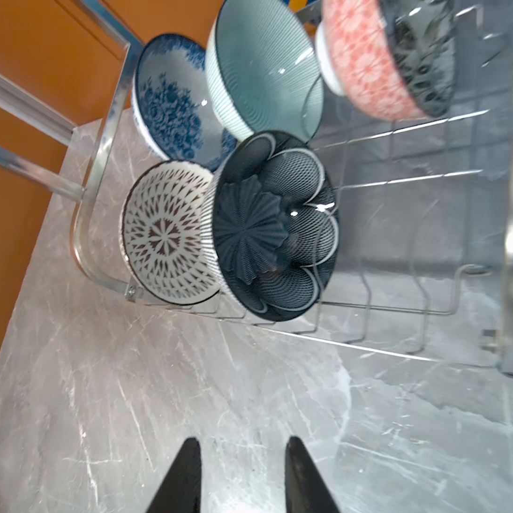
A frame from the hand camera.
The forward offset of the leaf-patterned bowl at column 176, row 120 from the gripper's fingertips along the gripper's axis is 311 mm.
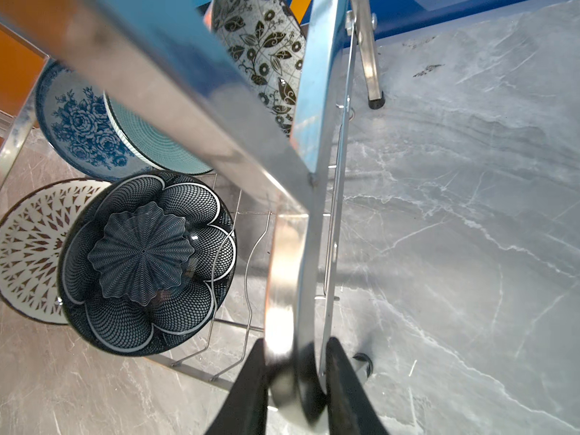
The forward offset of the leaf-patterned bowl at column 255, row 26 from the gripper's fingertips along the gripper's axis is 165 mm.
